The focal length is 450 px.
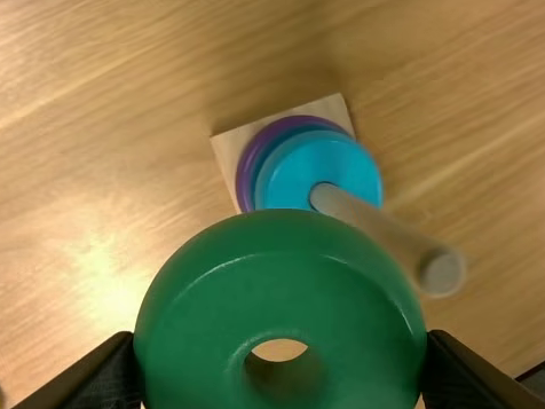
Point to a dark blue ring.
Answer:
[259, 163]

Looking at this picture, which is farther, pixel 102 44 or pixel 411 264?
pixel 102 44

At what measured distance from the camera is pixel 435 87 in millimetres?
296

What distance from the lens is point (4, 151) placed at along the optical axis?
26.0 centimetres

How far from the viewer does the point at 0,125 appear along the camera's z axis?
25.7 centimetres

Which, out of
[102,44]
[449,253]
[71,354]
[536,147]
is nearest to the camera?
[449,253]

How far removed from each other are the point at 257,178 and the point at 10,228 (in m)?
0.154

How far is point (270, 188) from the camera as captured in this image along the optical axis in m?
0.227

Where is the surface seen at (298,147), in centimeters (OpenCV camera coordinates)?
(1.3, -2.9, 22.5)

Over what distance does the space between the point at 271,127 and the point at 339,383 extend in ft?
0.634

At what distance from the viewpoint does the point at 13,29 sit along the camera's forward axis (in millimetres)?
248

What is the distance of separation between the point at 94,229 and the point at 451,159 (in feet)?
0.791

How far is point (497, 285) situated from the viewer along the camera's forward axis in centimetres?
33.6

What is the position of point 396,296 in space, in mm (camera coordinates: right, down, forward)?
(22, 16, 77)

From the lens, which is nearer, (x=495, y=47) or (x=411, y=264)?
(x=411, y=264)

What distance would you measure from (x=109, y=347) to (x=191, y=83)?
217 mm

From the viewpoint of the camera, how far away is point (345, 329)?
0.254 ft

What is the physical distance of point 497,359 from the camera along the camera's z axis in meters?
0.350
